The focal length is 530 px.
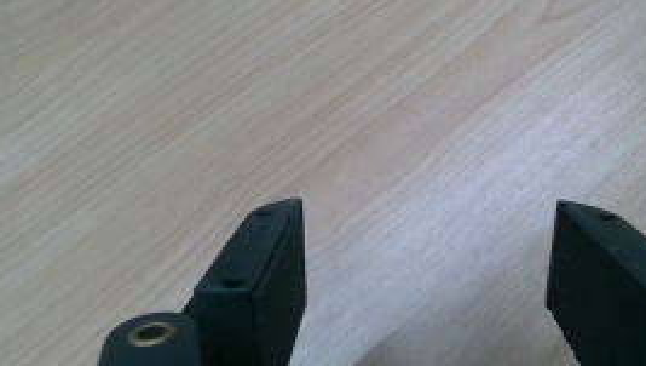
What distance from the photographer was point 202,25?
208 millimetres

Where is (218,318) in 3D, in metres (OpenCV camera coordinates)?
(-0.014, 0.019, 0.073)

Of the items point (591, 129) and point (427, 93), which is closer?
point (591, 129)

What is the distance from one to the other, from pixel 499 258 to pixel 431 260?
0.02 metres

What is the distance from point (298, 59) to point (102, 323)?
10.2cm

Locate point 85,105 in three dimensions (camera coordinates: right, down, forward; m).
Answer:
(-0.083, -0.027, 0.197)

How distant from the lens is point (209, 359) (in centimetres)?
7.4

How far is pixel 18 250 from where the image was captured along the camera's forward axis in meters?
0.17

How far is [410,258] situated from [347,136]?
4.5 cm

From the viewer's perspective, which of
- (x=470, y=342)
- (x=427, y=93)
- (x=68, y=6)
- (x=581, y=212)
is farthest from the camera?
(x=68, y=6)

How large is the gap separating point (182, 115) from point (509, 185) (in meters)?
0.11

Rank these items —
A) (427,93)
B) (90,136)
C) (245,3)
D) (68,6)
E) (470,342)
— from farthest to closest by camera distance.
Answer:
(68,6) → (245,3) → (90,136) → (427,93) → (470,342)

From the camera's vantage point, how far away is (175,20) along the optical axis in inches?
8.44

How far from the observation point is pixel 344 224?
14.1cm

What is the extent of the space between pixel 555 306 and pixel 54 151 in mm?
164

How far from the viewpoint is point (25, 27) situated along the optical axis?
0.779 feet

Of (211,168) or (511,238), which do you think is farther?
(211,168)

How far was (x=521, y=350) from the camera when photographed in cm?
11.0

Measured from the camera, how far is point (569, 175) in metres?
0.13

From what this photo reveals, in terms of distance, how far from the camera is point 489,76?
0.516 ft

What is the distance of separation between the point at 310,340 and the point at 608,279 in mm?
72

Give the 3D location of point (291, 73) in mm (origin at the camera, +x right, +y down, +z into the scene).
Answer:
(-10, -36, 180)

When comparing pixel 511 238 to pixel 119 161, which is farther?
pixel 119 161
